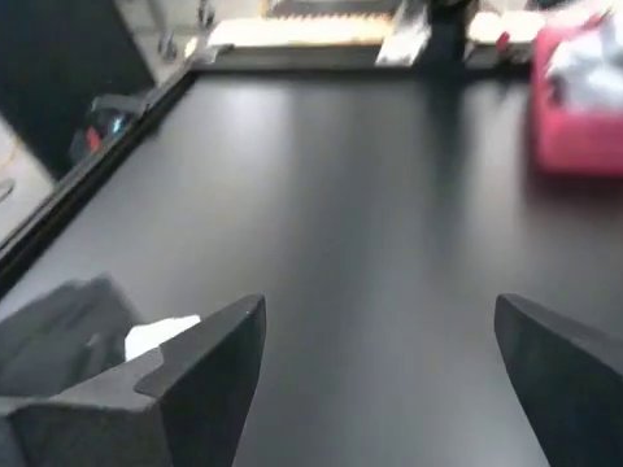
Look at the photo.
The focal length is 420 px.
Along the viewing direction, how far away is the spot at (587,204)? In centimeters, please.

34.5 centimeters

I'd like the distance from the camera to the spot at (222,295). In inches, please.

13.8 inches

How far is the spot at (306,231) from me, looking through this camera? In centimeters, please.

38.3 centimeters

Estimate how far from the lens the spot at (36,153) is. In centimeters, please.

154.3 centimeters

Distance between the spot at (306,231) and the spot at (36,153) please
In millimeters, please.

1528 millimeters

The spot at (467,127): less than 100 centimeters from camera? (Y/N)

Y

